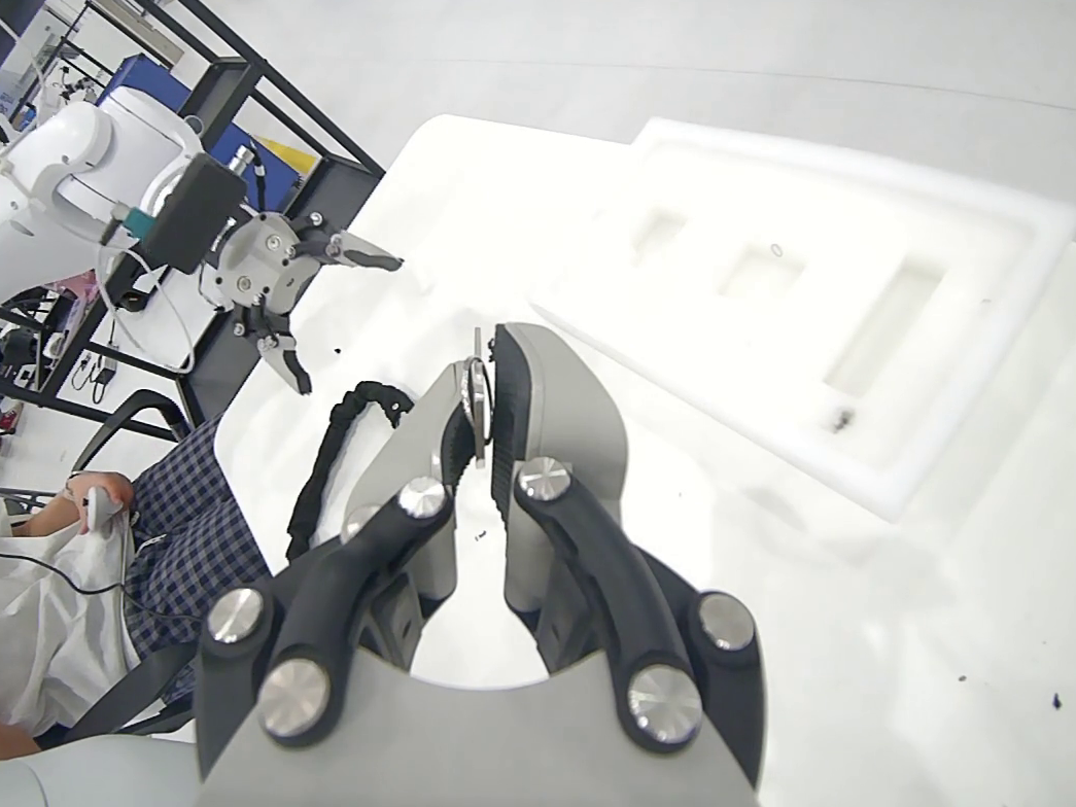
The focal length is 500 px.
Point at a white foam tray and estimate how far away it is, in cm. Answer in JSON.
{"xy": [831, 303], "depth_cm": 31.3}
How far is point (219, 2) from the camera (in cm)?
469.7
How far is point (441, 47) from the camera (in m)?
2.02
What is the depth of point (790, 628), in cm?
28.7
